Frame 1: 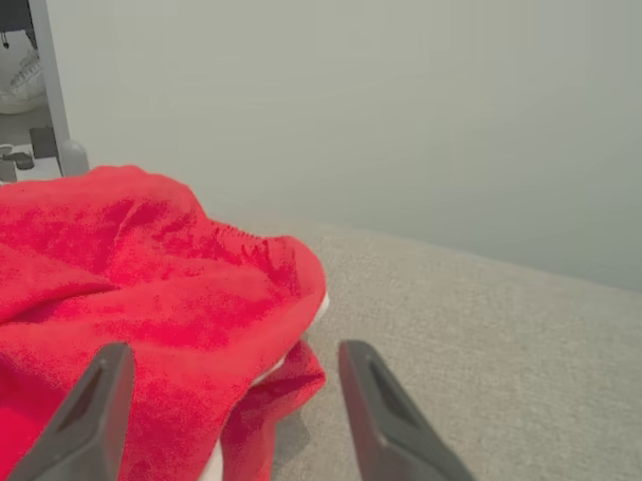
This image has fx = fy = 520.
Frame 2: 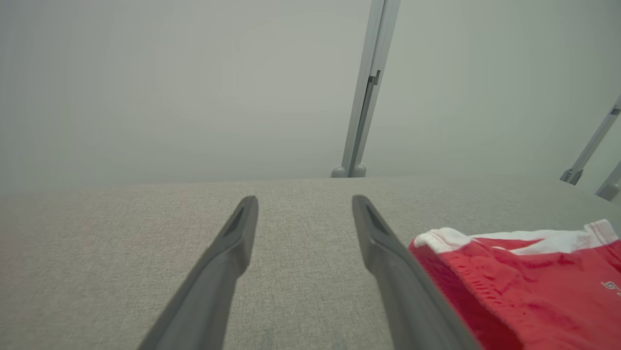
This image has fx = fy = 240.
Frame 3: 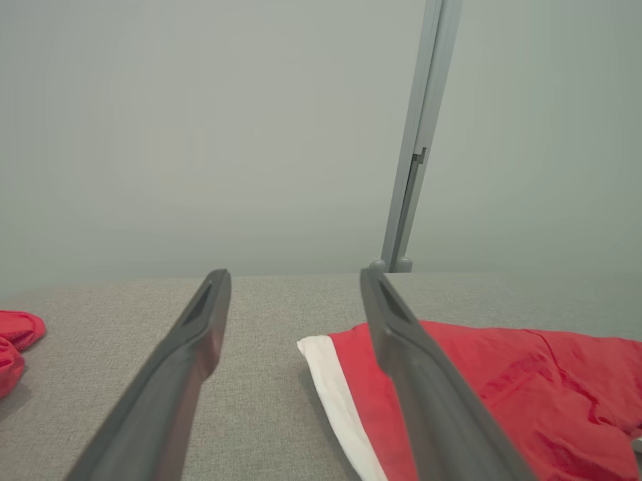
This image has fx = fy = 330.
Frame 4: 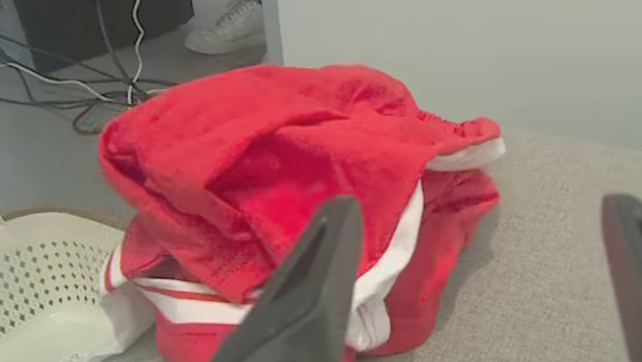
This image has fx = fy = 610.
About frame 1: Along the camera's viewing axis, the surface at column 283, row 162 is 68.0 centimetres out.
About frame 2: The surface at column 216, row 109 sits 54.2 centimetres from the camera.
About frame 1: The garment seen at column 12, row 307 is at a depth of 12.8 centimetres.
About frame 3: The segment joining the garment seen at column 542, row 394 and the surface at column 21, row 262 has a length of 89.1 centimetres.
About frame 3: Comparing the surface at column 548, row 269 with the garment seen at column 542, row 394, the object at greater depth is the surface at column 548, row 269.
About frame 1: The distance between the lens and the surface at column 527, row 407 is 25.3 centimetres.
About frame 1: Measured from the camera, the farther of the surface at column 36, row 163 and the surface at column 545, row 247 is the surface at column 36, row 163.
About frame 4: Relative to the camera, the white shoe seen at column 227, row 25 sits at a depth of 180.4 centimetres.
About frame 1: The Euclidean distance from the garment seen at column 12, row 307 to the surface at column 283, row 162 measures 56.4 centimetres.
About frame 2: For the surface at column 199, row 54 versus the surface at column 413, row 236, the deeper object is the surface at column 199, row 54.
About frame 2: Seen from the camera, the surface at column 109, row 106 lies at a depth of 48.5 centimetres.
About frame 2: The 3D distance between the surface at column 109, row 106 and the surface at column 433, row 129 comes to 82.5 centimetres.
